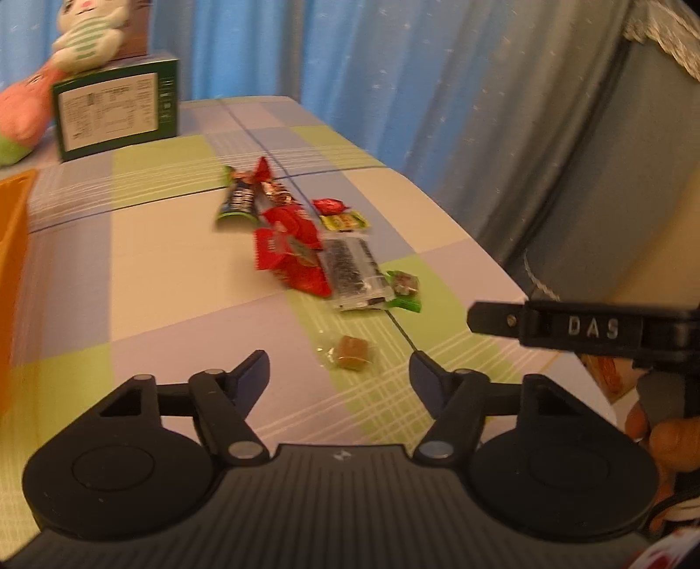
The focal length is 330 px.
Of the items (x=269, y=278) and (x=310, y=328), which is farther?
(x=269, y=278)

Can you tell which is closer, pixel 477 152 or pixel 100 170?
pixel 100 170

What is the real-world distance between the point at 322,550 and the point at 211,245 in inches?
11.21

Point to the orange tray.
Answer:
(13, 245)

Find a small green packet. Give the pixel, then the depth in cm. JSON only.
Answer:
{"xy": [405, 289], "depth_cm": 27.5}

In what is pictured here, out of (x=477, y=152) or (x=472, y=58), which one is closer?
(x=472, y=58)

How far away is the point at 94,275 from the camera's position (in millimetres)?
228

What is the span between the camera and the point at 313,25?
60.3cm

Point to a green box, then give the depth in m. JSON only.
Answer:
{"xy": [116, 109], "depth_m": 0.344}

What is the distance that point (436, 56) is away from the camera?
728 mm

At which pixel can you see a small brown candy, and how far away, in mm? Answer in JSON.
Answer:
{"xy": [350, 350], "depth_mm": 224}

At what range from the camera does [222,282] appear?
0.845 feet

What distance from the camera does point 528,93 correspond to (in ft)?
2.531

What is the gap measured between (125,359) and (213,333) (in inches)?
2.75

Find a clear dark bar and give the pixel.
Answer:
(352, 269)

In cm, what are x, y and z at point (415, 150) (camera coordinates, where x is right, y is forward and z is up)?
(23.9, 97.5, 40.6)

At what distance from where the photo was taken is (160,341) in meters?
0.207

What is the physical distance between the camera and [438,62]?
0.743 metres

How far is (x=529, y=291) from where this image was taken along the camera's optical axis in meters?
1.096

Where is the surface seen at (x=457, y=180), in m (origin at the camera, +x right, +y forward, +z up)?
(0.405, 1.056, 0.335)

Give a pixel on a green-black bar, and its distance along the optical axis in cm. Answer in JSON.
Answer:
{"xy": [239, 203], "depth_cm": 31.6}

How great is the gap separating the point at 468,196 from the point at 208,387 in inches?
45.33

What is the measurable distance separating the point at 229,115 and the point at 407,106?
0.522m
